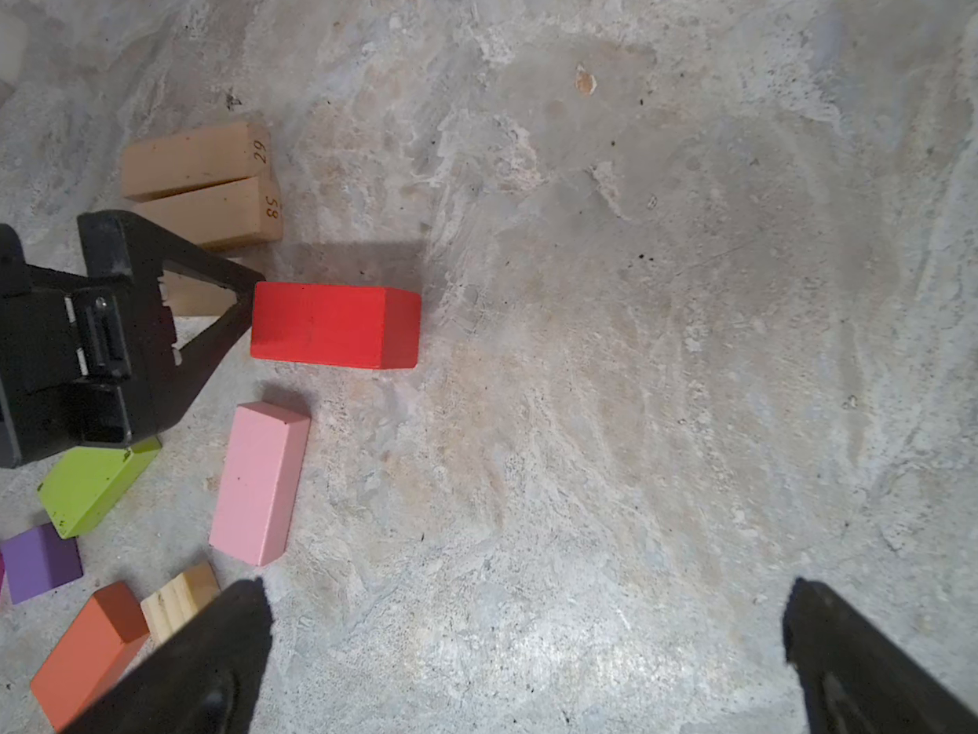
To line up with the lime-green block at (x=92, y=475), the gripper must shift left.
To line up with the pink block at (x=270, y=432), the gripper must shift left.
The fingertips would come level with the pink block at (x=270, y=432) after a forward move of 0.121 m.
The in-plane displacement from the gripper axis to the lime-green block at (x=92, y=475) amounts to 0.207 m to the left and 0.095 m down.
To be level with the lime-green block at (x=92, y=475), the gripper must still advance 0.135 m.
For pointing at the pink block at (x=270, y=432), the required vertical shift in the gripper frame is down.
